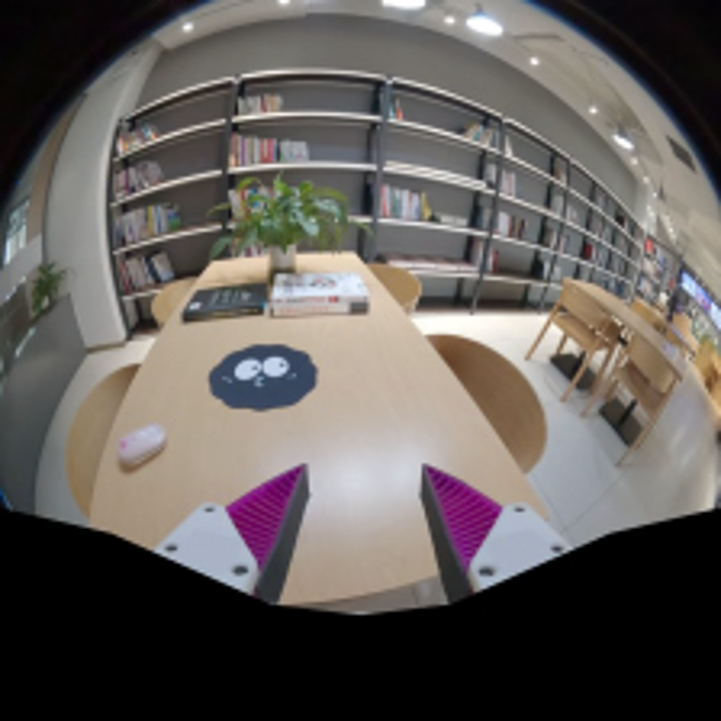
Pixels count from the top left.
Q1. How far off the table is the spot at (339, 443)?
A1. It's 0 millimeters up.

